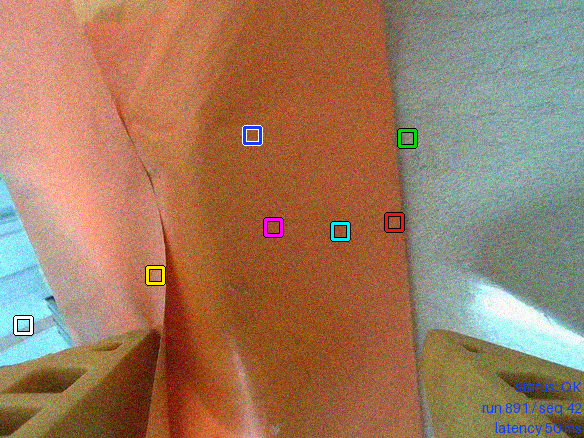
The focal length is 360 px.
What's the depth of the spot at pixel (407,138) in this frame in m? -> 0.103
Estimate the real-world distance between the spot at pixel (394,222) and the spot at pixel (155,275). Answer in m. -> 0.069
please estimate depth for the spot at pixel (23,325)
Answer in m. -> 0.661
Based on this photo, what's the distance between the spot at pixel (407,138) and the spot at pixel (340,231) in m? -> 0.033
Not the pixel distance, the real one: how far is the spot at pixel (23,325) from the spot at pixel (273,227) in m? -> 0.781
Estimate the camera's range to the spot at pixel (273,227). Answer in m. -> 0.088
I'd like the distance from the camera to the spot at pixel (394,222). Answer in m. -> 0.108
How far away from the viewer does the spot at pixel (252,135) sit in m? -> 0.082
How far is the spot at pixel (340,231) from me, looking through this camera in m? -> 0.099
